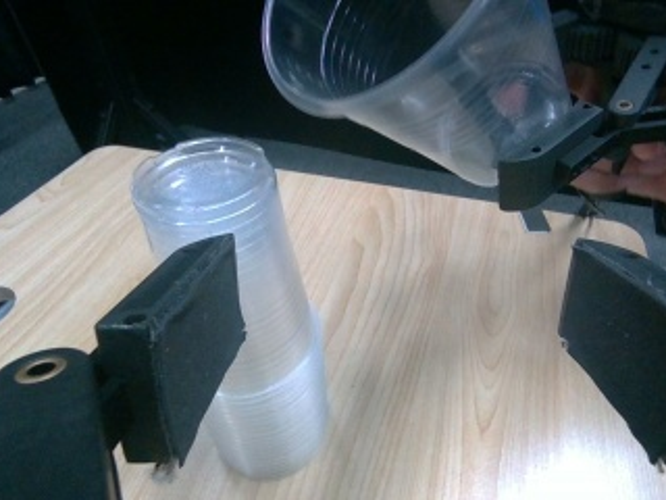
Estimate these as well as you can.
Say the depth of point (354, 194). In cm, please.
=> 46.3 cm.
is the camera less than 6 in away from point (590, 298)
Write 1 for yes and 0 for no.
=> 1
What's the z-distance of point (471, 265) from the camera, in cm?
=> 37.8 cm.
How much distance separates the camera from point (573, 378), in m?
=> 0.293 m.
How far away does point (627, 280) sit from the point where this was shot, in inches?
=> 3.0 in.
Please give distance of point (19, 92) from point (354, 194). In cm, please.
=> 231.3 cm.
